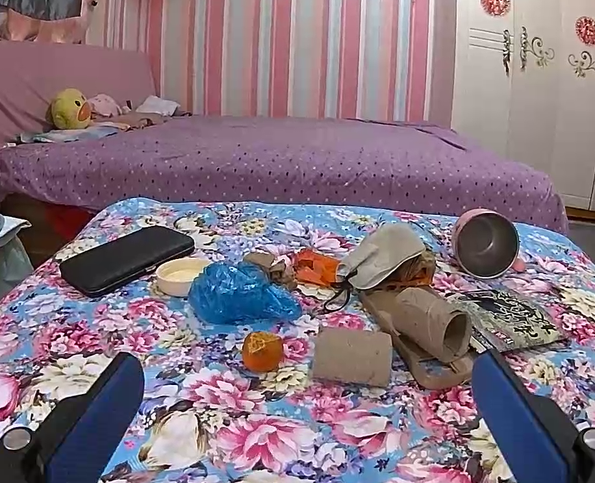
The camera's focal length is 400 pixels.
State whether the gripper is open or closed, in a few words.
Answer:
It is open
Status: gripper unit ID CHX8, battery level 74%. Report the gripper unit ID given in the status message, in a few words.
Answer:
CHX8
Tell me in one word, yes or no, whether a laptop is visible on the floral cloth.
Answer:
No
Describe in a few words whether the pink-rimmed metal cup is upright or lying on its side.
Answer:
Lying on its side
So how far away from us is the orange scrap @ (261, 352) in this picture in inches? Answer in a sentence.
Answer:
Judging by eye, the orange scrap @ (261, 352) is 10.7 inches from the camera.
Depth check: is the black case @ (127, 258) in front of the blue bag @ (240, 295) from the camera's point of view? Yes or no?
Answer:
no
